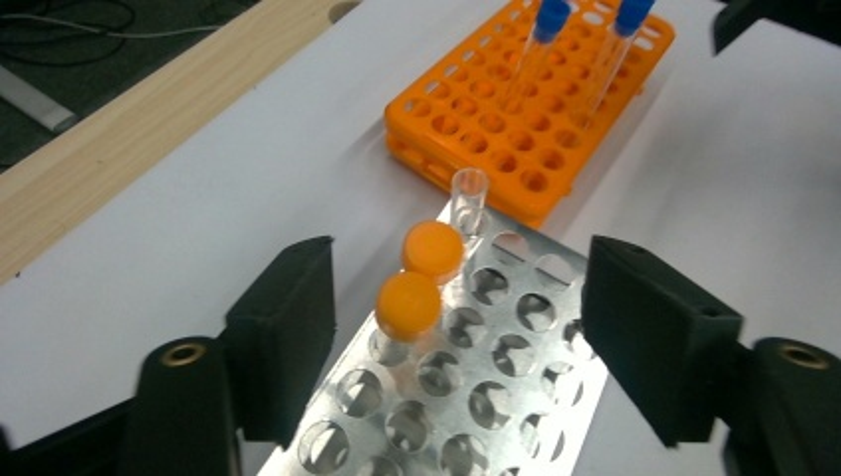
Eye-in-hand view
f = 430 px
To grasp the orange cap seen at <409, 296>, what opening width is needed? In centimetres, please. Approximately 1.9 cm.
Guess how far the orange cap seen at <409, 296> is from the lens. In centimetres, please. That's 13.5 cm.
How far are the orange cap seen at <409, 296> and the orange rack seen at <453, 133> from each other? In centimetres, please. My estimate is 17.7 cm.
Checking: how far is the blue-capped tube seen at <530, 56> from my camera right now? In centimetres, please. 24.7 cm or so.
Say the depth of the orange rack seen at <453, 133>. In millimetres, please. Somewhere near 287 mm.
